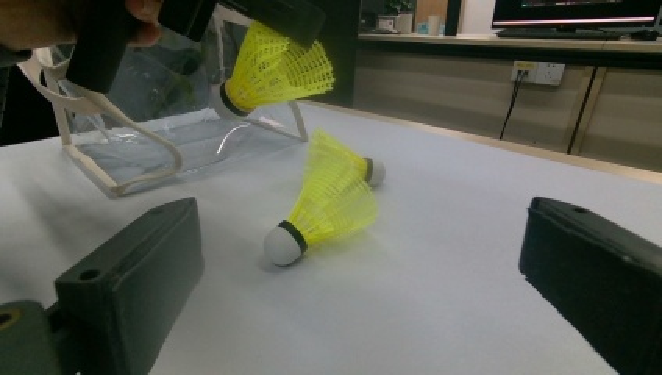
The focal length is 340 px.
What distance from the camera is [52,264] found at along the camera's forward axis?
0.237 m

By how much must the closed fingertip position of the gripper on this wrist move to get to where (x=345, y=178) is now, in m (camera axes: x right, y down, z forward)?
(0.002, -0.015, 0.127)

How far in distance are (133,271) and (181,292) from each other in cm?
2.1

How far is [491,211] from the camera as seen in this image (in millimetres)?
298

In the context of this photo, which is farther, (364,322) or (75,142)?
(75,142)

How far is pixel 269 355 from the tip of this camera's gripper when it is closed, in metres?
0.105

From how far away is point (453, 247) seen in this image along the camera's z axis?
0.251 m

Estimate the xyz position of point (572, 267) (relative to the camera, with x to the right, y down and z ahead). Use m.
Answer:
(0.053, 0.017, 0.073)

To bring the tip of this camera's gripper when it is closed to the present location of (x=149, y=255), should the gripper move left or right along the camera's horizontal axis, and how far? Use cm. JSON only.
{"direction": "left", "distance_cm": 4.4}

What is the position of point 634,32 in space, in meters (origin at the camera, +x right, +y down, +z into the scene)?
(1.217, -0.622, 1.346)

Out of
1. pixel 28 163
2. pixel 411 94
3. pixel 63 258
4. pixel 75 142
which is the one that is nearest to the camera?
pixel 63 258

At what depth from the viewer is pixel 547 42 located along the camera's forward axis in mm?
1285

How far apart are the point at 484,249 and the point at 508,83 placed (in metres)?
1.437

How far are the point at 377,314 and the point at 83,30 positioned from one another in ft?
0.770

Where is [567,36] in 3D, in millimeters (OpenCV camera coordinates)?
(1005, -639, 1419)

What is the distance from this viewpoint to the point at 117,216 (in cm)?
29.3

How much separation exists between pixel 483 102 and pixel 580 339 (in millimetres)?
1536

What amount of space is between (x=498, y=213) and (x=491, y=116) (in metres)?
1.411

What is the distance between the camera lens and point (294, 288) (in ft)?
0.704

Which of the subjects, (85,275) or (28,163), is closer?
(85,275)

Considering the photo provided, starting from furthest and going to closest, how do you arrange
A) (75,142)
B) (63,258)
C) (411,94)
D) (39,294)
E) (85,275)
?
(411,94), (75,142), (63,258), (39,294), (85,275)

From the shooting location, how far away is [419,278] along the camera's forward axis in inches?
8.71

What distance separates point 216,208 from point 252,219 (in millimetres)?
41

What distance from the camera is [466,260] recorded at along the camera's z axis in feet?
0.782

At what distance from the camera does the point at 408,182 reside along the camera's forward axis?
35.3cm

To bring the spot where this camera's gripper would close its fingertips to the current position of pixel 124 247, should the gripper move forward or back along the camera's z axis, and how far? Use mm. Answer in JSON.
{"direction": "back", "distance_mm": 48}
